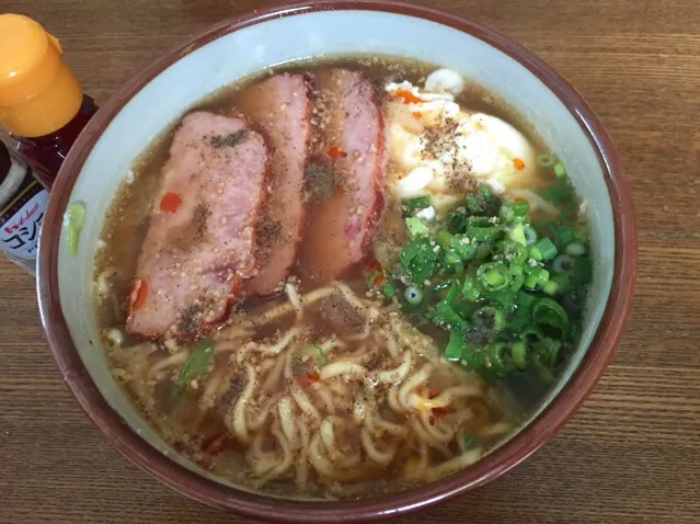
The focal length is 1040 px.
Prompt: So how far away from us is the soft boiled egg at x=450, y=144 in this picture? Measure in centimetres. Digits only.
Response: 33.7

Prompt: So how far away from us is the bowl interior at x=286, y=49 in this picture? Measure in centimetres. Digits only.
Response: 35.2

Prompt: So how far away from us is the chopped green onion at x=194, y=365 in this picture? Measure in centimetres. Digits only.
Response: 31.3

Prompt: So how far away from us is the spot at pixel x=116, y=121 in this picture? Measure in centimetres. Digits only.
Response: 31.8

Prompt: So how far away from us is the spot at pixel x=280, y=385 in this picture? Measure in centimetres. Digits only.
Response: 31.1

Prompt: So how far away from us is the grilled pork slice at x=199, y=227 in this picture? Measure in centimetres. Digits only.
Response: 33.1

